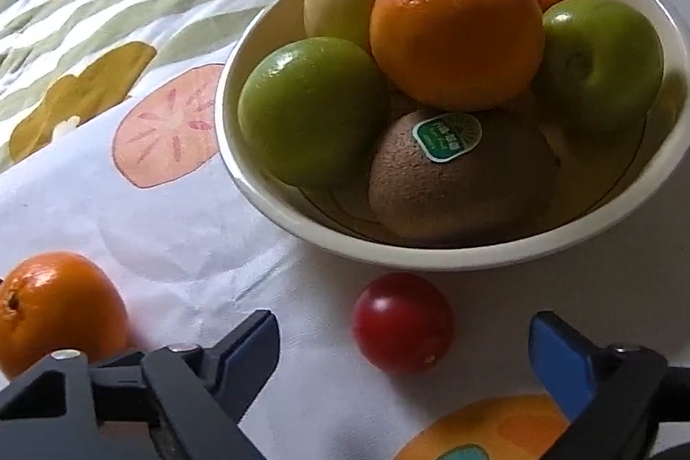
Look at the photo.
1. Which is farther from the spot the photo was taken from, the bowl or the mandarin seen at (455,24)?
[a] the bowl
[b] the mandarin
a
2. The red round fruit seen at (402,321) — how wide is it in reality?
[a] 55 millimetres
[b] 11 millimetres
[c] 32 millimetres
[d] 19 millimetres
c
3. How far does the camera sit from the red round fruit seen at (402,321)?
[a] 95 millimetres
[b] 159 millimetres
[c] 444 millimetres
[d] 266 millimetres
b
